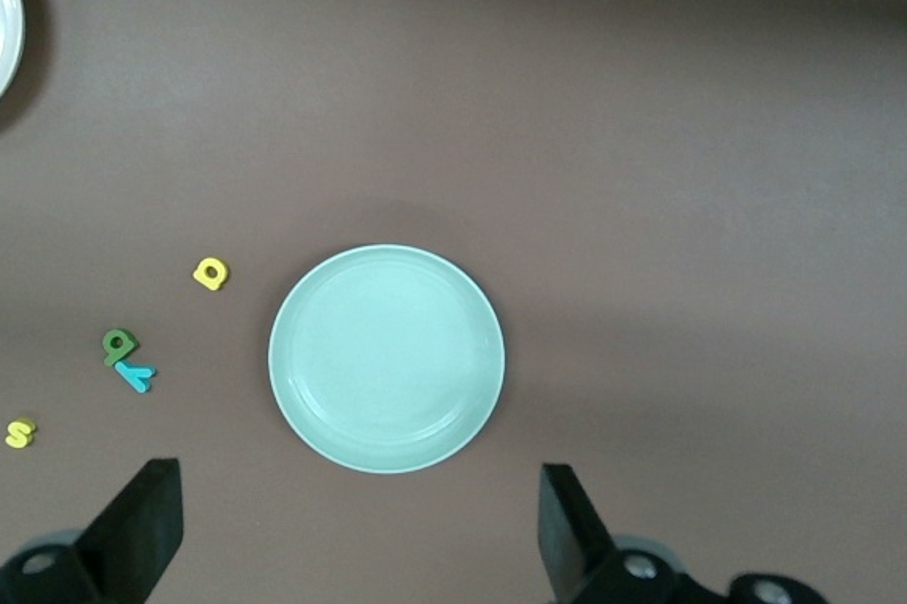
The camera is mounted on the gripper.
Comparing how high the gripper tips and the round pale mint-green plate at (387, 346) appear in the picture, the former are lower.
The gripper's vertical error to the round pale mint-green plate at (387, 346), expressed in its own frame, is 6 centimeters down.
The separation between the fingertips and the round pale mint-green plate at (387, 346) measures 37 centimeters.
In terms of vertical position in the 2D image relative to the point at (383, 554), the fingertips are further up.
